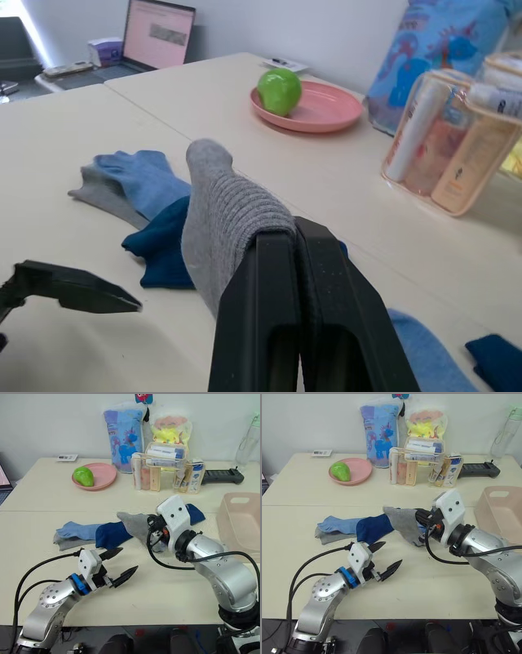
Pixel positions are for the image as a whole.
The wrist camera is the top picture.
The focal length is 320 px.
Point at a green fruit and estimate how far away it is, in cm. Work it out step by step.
Pixel: (280, 88)
Endpoints: (268, 112), (289, 70)
Apparent size = √((289 - 268)² + (112 - 70)²) = 47 px
Real size ≈ 7.5 cm
Depth = focal length · real size / apparent size = 320 · 7.5 / 47 = 51.1 cm
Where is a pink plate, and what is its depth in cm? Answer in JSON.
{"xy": [314, 110], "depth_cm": 57.2}
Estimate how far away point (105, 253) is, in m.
0.287
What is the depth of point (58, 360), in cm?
21.2
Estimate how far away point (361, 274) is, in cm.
6.9
